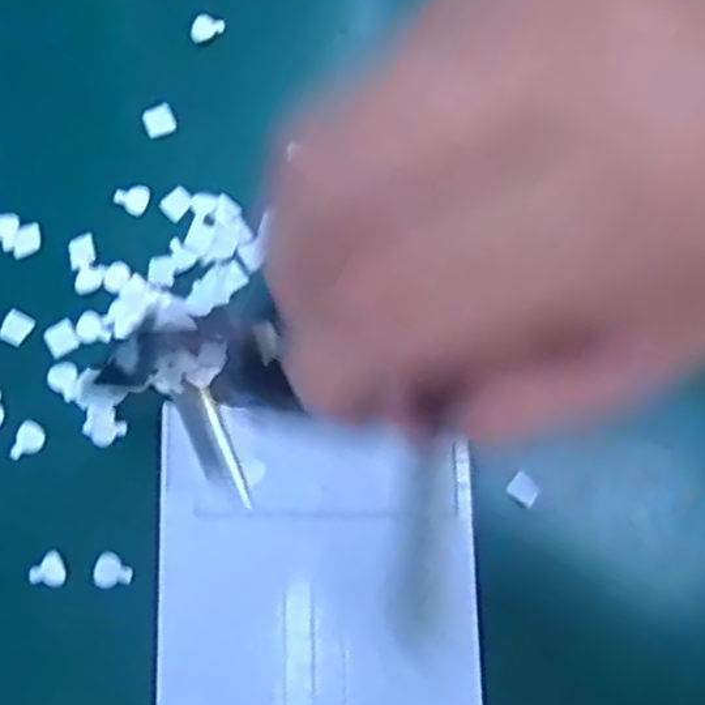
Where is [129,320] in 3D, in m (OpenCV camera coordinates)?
(-0.073, -0.010, 0.271)

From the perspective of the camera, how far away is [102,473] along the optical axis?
261 mm

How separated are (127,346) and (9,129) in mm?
88

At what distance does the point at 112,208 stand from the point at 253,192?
4.8 cm

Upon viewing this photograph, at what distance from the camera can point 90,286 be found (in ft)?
0.895

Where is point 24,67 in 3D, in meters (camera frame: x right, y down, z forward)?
(-0.115, -0.100, 0.291)

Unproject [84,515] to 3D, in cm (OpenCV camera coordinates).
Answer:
(-8.4, 5.1, 25.6)

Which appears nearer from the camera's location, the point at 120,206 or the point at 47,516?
the point at 47,516

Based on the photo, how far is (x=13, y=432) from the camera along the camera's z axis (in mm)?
259

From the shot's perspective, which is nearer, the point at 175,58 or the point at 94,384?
the point at 94,384

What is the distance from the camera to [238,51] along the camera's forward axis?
30.1cm

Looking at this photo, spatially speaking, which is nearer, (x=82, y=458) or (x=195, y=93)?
(x=82, y=458)

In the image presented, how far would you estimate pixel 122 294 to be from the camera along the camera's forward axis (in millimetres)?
273

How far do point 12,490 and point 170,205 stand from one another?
0.106 metres

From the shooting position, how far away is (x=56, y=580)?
0.249m

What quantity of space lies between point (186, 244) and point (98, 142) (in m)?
0.049

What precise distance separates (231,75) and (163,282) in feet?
0.264

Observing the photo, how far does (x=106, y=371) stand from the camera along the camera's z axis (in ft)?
0.874

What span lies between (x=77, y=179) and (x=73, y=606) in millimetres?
140

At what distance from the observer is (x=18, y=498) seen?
10.03 inches

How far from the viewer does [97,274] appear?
0.274 metres
